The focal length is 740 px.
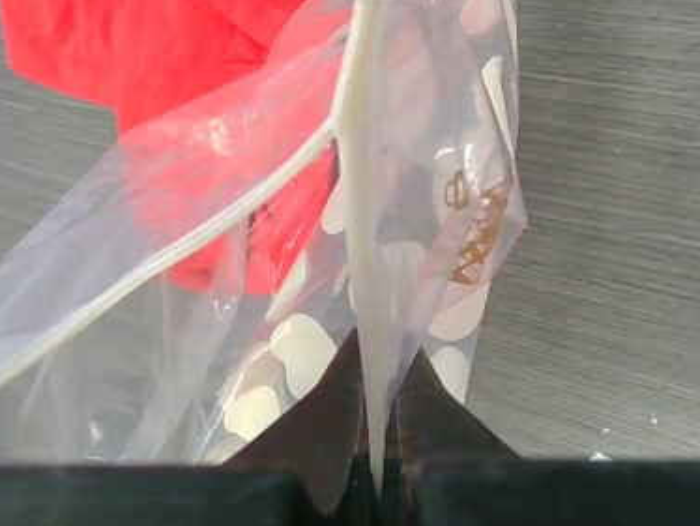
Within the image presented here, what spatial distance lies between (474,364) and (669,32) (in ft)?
0.489

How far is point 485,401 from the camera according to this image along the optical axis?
303 mm

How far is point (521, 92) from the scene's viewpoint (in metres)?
0.292

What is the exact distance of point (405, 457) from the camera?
0.266 feet

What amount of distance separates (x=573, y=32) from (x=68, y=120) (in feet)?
0.948

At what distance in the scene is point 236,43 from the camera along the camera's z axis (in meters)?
0.341

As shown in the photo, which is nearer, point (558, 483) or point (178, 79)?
point (558, 483)

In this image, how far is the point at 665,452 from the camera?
0.875 ft

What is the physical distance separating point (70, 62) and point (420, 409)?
1.264ft

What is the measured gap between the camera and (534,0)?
28.9cm

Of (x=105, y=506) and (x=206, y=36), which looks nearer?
(x=105, y=506)

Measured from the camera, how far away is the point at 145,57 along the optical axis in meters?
0.367

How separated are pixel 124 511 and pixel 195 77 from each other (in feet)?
1.119

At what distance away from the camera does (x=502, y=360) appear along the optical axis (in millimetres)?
298

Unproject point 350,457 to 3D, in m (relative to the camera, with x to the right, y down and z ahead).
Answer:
(0.000, 0.022, 0.083)

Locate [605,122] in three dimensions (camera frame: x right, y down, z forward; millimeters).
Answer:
(98, -54, 275)

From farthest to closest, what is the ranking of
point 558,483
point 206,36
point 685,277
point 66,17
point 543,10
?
point 66,17 → point 206,36 → point 543,10 → point 685,277 → point 558,483
